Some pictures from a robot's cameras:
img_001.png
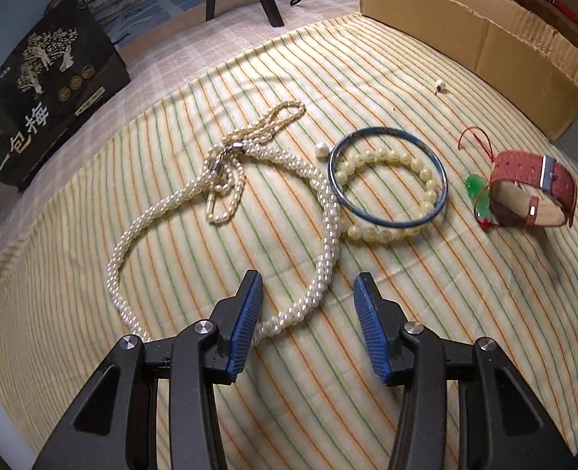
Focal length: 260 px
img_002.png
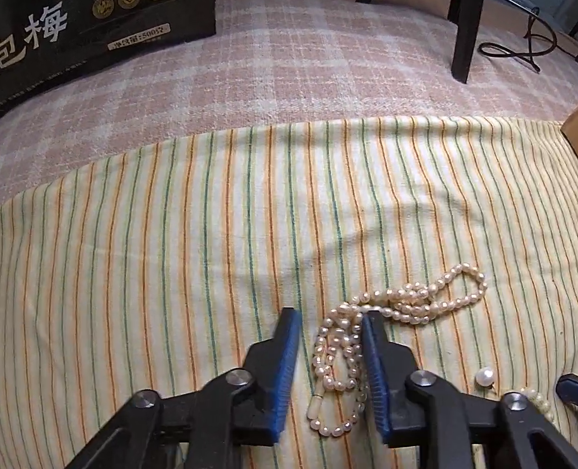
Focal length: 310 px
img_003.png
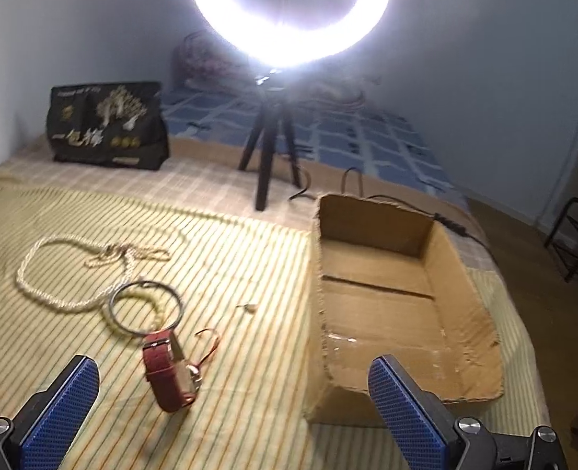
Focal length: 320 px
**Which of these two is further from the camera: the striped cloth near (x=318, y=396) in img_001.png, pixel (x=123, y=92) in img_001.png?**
Pixel (x=123, y=92) in img_001.png is more distant.

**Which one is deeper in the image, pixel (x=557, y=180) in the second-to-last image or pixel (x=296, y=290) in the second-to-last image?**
It's pixel (x=557, y=180) in the second-to-last image.

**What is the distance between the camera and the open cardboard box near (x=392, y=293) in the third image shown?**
The camera is 14.0 inches from the open cardboard box near (x=392, y=293) in the third image shown.

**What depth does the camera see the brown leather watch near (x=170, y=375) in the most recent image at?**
The camera is 7.1 inches from the brown leather watch near (x=170, y=375) in the most recent image.

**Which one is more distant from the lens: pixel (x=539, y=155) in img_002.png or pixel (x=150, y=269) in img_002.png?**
pixel (x=539, y=155) in img_002.png

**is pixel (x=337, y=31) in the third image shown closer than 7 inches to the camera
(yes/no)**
No.

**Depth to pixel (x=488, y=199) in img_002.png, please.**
Depth: 5.5 inches.

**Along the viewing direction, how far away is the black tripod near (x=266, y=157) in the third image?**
Around 18.1 inches.

